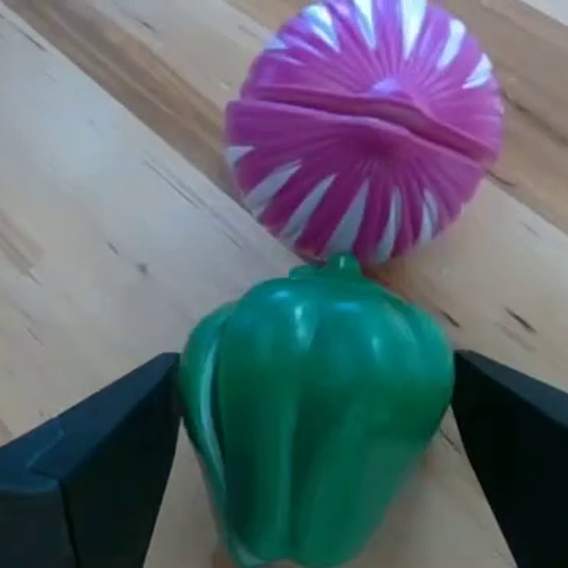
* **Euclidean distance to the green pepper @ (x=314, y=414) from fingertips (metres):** 0.03
